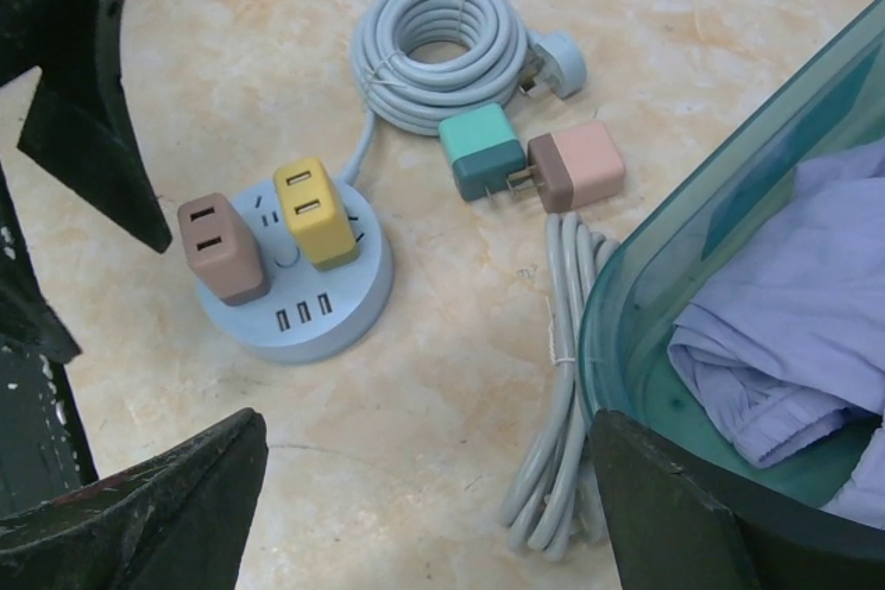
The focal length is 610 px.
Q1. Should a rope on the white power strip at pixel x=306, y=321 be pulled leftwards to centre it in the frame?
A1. No.

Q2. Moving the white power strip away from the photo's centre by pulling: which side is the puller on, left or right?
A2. Left.

